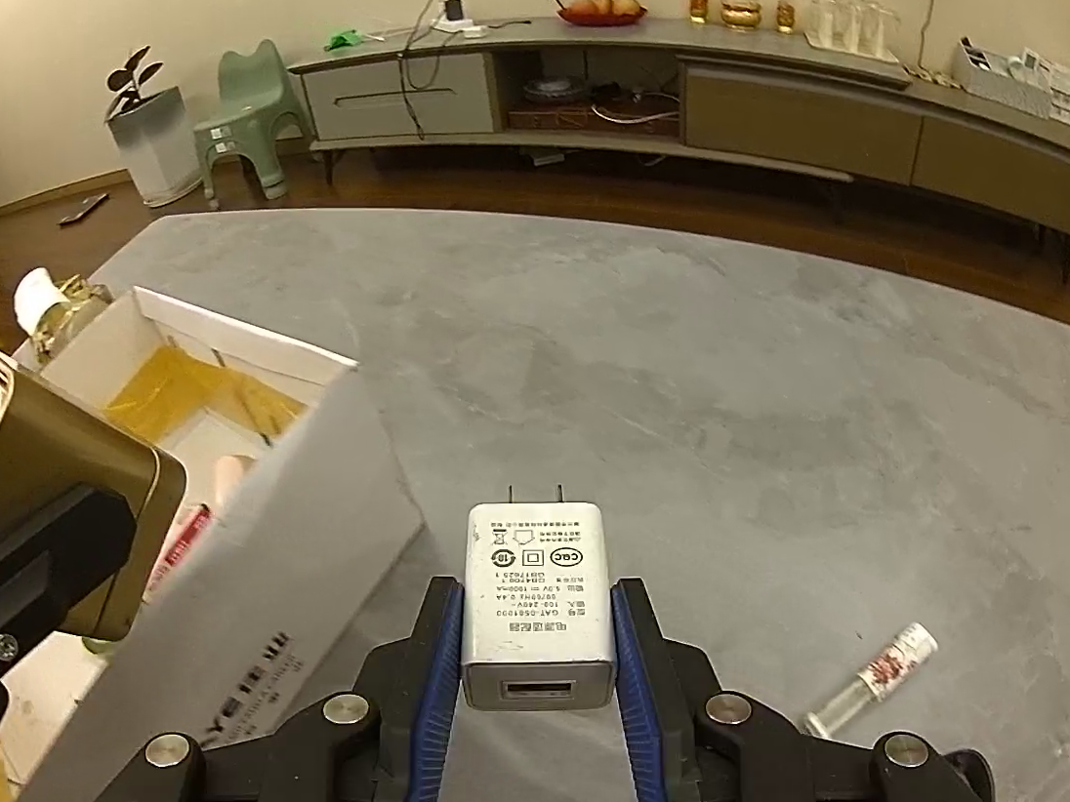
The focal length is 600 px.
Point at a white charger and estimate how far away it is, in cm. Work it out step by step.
Pixel: (535, 599)
Edges: (464, 605), (611, 605)
Span in pixels = 611 - 464 = 147 px
Actual span ≈ 2.9 cm
Depth = focal length * actual span / span in pixels = 600 * 2.9 / 147 = 11.8 cm
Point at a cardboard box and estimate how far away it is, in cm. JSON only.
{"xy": [279, 478], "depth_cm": 21.6}
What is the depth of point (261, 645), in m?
0.224
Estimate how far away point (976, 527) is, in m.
0.286
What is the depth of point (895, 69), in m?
1.025
